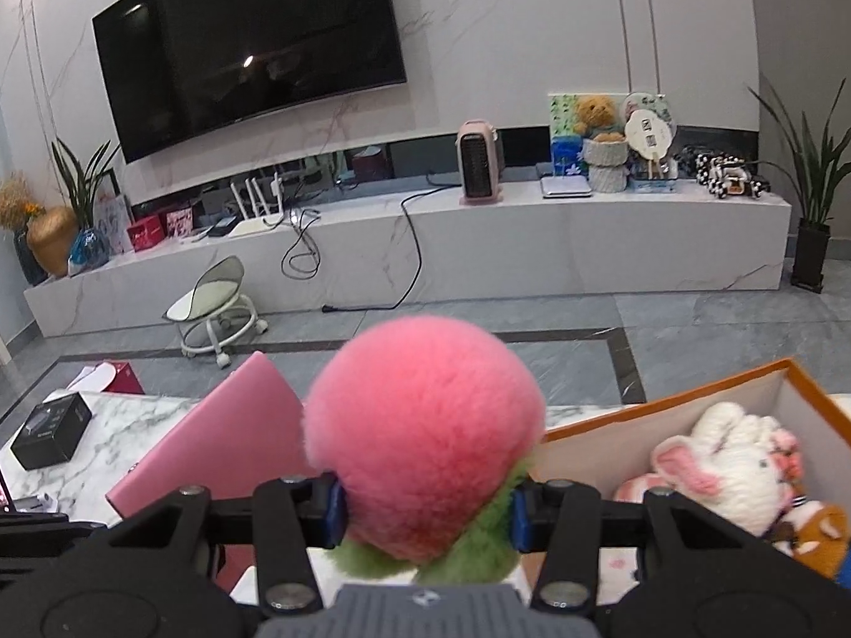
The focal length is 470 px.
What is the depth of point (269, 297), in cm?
159.0
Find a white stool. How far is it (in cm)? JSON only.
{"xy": [216, 297], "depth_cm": 137.3}
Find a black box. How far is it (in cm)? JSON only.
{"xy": [50, 435], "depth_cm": 44.5}
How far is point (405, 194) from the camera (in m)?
1.56
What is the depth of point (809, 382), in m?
0.24
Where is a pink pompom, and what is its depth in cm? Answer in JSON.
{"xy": [424, 413], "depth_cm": 10.3}
